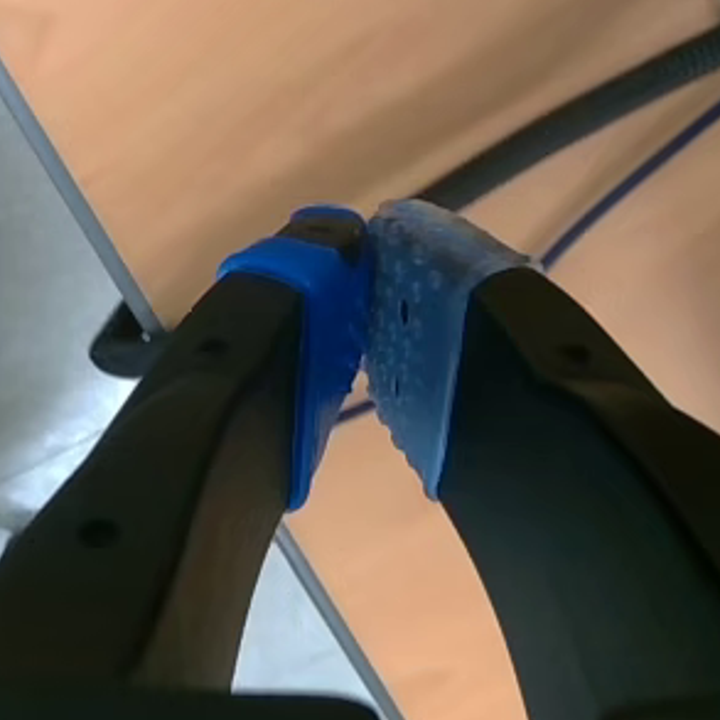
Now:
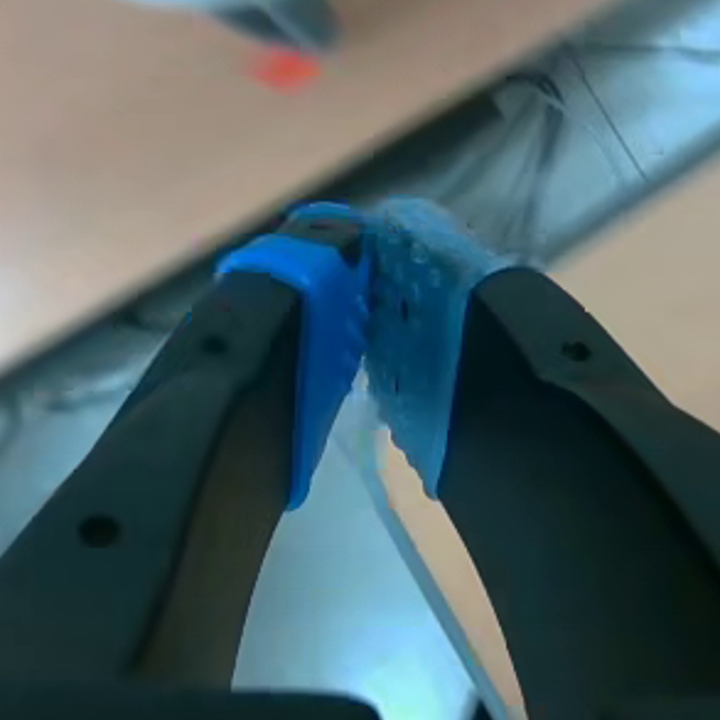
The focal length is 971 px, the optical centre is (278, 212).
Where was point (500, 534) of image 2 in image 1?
on the gripper
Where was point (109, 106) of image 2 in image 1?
out of view
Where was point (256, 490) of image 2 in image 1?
on the gripper
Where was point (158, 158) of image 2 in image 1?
out of view
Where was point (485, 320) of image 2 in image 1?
on the gripper
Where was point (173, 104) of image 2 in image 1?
out of view
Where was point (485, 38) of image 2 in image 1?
out of view
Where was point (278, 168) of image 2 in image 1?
out of view
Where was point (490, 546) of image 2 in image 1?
on the gripper
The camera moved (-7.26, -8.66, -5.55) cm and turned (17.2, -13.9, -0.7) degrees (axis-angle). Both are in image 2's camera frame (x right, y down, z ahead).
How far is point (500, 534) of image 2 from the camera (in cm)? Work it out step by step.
In image 1: it moves with the camera, so can't triangulate
Estimated depth ≈ 9.8 cm
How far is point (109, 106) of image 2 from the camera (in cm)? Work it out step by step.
In image 1: out of view, so can't triangulate
Estimated depth ≈ 43.2 cm
